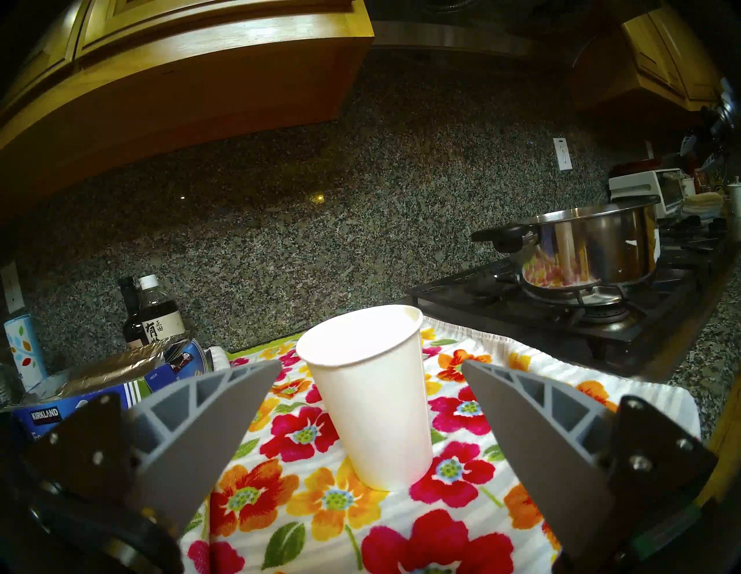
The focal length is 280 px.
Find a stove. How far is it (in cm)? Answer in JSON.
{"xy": [595, 319], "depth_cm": 28.1}
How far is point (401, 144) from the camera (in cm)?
68.3
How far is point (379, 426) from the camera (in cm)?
15.7
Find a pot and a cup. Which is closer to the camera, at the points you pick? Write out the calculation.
Pot: at (567, 252), depth ≈ 29.7 cm
Cup: at (361, 393), depth ≈ 14.9 cm
Compare the depths: 14.9 < 29.7
Answer: cup
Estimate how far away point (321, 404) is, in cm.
30.1
